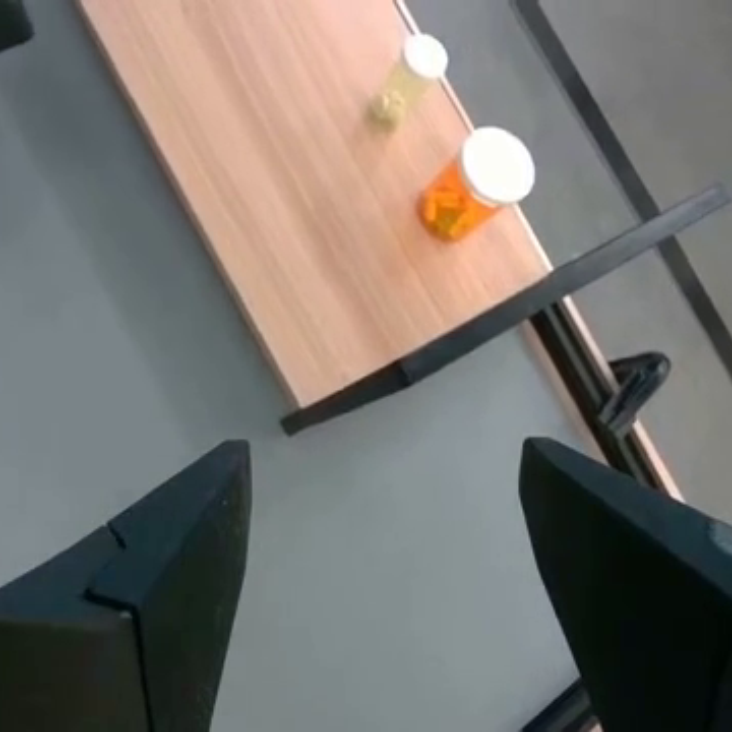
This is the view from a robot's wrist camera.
Prompt: distance camera the orange bottle at (480, 184)
(in cm) Tell me briefly.
Response: The orange bottle at (480, 184) sits about 35.6 cm away.

Prompt: how far in front of the tool tip is the smaller pale bottle at (417, 72), along the approach
(in cm) Tell me briefly.
Response: Around 30.5 cm forward.

Prompt: How far must I translate sideways so my jaws align with the orange bottle at (480, 184) (cm)? Tell me briefly.
Response: 6.5 cm right, approximately.

Prompt: Which way, and how far, should the hand shift sideways to be centered on the smaller pale bottle at (417, 72) (cm)? Tell me briefly.
Response: About 3.2 cm right, I think.

